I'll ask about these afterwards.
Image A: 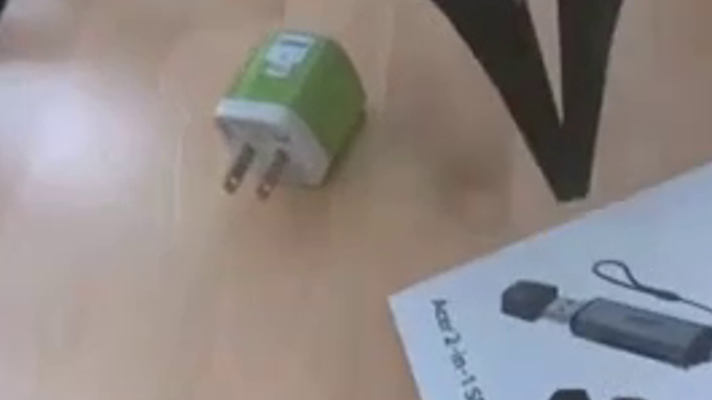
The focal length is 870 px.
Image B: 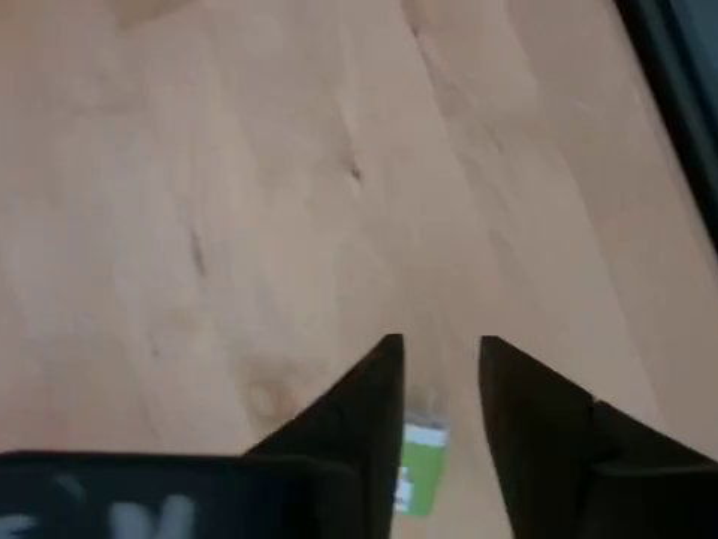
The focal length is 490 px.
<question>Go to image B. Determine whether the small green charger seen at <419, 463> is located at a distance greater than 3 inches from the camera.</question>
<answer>Yes</answer>
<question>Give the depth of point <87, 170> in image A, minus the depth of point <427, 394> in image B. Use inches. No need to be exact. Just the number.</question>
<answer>5</answer>
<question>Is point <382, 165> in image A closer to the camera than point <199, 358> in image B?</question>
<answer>No</answer>
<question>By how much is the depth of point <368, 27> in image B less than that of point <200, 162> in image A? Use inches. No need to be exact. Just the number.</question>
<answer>4</answer>
